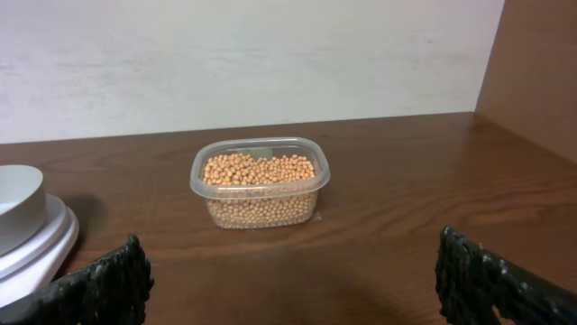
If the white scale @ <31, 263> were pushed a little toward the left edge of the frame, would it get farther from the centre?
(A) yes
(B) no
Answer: (A)
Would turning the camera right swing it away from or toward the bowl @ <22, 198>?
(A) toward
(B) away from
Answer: (B)
